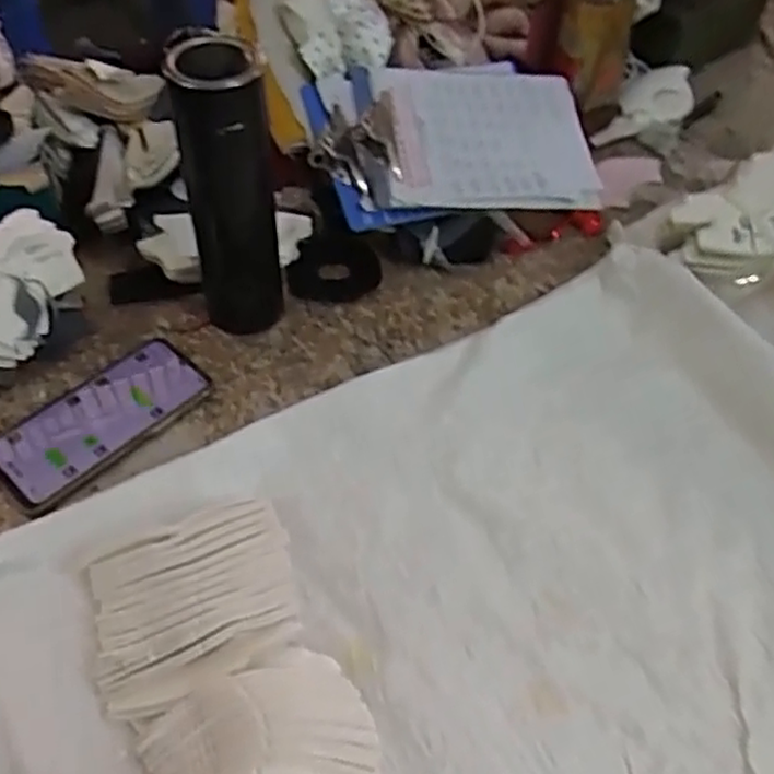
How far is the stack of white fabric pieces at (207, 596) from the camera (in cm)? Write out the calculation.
Endpoints: (95, 660), (291, 569)
Physical size ≈ 13.2 cm
Size in pixels = √((291 − 95)² + (660 − 569)²) = 216 px
Focal length ≈ 780 px
Depth = focal length × physical size ÷ size in pixels = 780 × 13.2 ÷ 216 = 47.7 cm
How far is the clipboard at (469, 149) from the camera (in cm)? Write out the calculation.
Endpoints: (312, 130), (575, 106)
Physical size ≈ 24.5 cm
Size in pixels = √((575 − 312)² + (130 − 106)²) = 264 px
Depth = focal length × physical size ÷ size in pixels = 780 × 24.5 ÷ 264 = 72.4 cm
